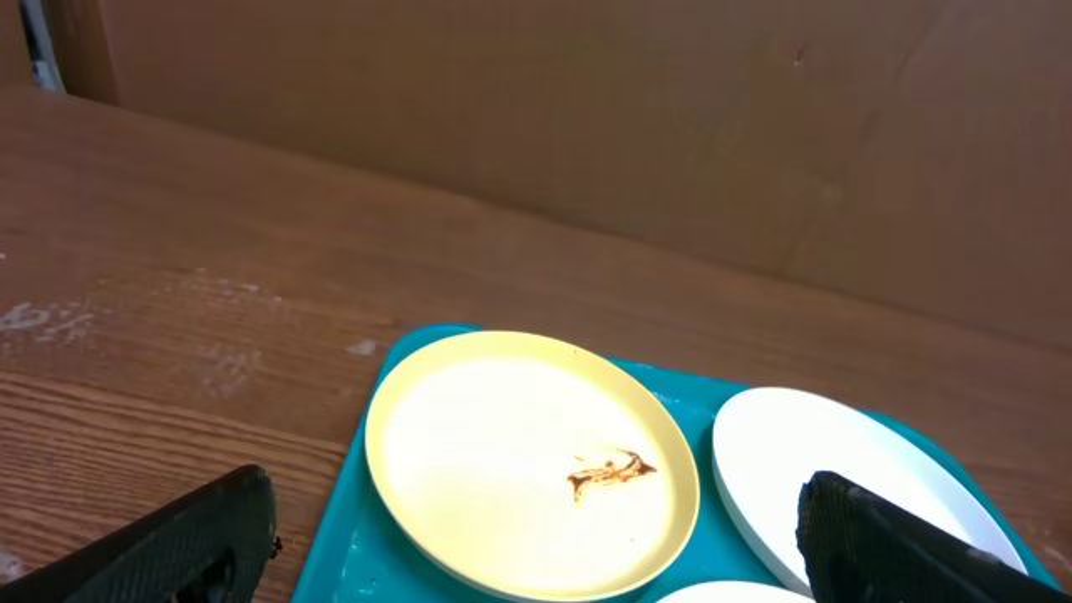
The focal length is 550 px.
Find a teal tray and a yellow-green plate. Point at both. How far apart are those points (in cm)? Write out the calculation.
Teal tray: at (365, 566), depth ≈ 24.1 cm
Yellow-green plate: at (533, 466), depth ≈ 30.6 cm
Difference in the image plane ≈ 7.9 cm
Depth difference = 30.6 - 24.1 = 6.5 cm
Distance = √(difference in the image plane² + depth difference²) = √(7.9² + 6.5²) = 10.2 cm
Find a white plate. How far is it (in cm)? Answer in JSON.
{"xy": [788, 436], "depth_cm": 37.9}
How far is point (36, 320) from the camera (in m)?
0.311
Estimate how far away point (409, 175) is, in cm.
61.6
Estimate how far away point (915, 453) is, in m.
0.375
